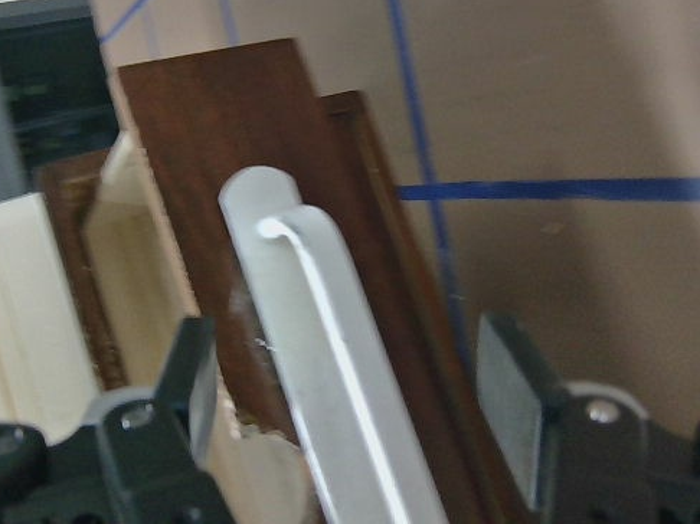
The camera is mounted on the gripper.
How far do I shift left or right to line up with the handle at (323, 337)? 5 millimeters to the left
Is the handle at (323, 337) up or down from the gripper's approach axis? down
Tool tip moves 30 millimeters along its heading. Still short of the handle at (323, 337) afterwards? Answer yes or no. yes
